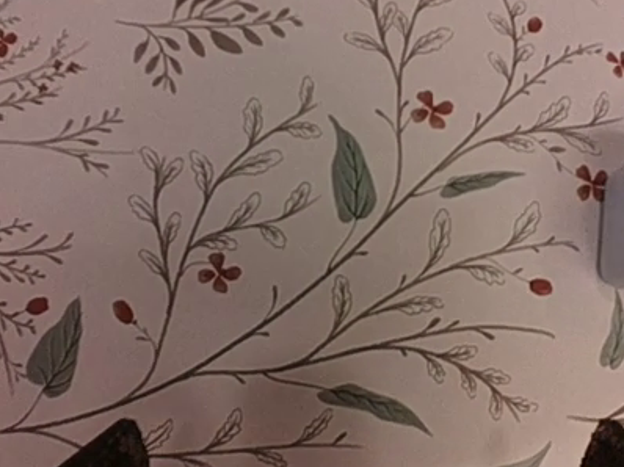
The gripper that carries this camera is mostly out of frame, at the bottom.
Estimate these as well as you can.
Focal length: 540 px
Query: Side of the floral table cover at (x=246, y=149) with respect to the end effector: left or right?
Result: Left
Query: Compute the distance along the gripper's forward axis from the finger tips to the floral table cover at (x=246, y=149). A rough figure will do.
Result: 4 inches
